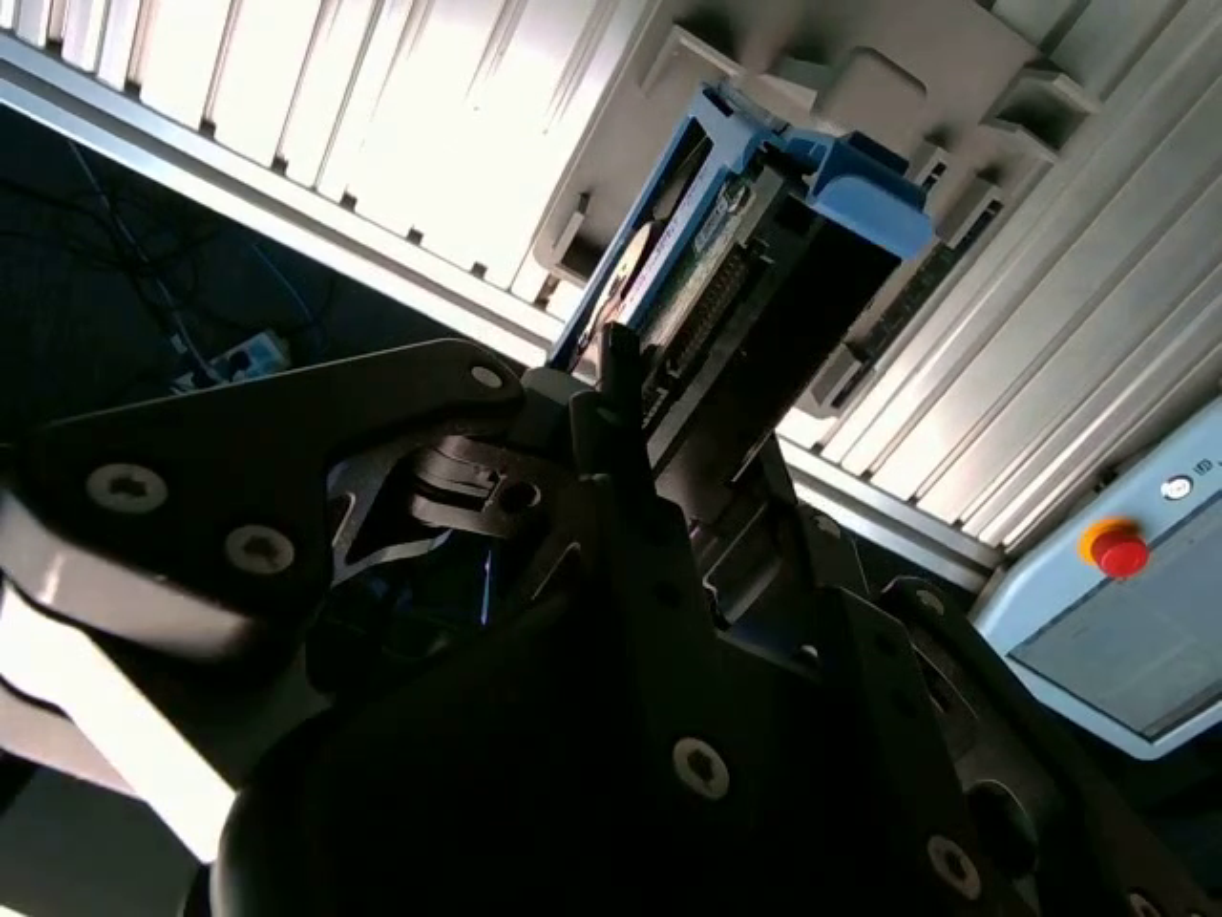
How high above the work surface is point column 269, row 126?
0.0 cm
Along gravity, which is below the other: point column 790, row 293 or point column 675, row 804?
point column 790, row 293
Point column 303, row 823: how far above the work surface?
39.2 cm
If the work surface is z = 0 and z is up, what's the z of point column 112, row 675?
38.0 cm
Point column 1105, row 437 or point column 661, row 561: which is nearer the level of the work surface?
point column 1105, row 437
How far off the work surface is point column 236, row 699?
37.9 cm
